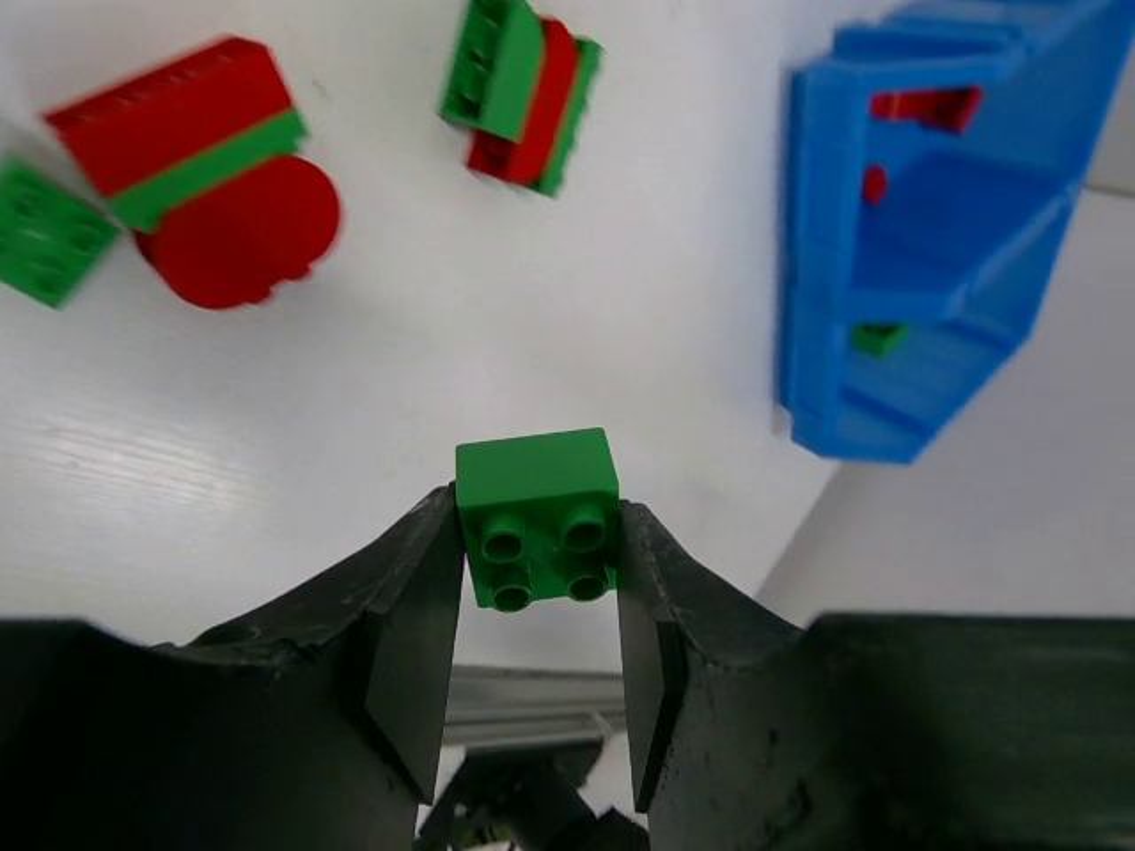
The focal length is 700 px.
> Which direction, left or right, would you tug the red lego near 132,132 to get it nearer the middle of the image?
right
> Would the small green lego near 538,497 need a longer hook than the small green brick near 499,57 to pull it in to the camera?
no
> If the camera focused exactly on the small green brick near 499,57, would the small green lego near 538,497 be blurred because it lies behind the focus or in front of the focus?
in front of the focus
> Measured horizontally, which is nearer the left border of the photo: the small green lego near 538,497 or the red lego near 132,132?
the red lego
